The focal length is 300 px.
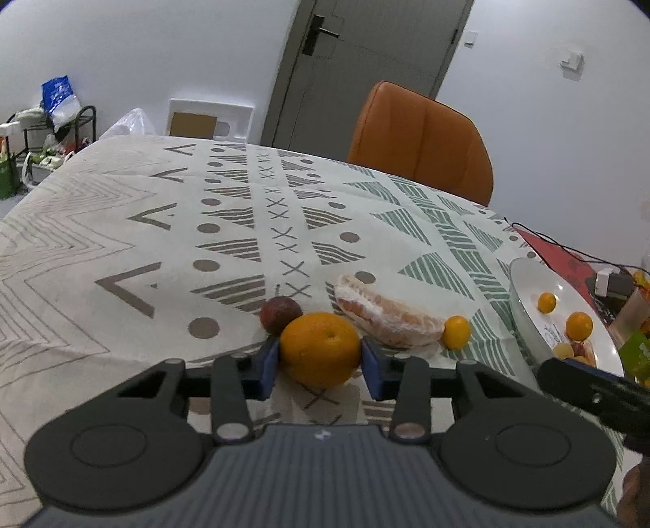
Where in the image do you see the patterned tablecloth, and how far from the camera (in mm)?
[162, 243], 191 mm

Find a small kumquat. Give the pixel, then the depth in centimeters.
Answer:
(456, 332), 19.7 centimeters

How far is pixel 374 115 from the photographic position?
1.867ft

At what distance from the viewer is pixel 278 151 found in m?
0.393

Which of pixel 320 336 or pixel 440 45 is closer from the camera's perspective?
pixel 320 336

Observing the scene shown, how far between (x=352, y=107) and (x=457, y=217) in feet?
4.163

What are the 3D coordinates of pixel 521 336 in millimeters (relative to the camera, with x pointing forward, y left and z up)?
(220, -176, -58)

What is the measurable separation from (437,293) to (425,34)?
1.616 meters

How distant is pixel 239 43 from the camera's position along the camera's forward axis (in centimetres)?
108.9

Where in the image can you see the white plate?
(524, 309)

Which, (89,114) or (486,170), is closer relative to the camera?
(486,170)

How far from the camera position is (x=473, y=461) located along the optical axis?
0.150 ft

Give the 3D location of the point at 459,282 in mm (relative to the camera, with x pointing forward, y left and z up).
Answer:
(263, -129, -11)

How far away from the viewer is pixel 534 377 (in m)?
0.200

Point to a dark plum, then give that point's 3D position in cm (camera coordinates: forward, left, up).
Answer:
(280,313), at (16.1, 2.2, -2.3)

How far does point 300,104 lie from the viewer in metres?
1.355

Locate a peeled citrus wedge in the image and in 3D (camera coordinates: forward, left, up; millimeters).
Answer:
(385, 315), at (187, -40, -28)

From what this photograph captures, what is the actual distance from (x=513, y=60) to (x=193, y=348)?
1.465 m

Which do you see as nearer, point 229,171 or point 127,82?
point 229,171

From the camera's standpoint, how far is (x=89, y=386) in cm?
10.6

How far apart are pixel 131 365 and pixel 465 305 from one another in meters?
0.251

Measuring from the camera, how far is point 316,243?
247 mm
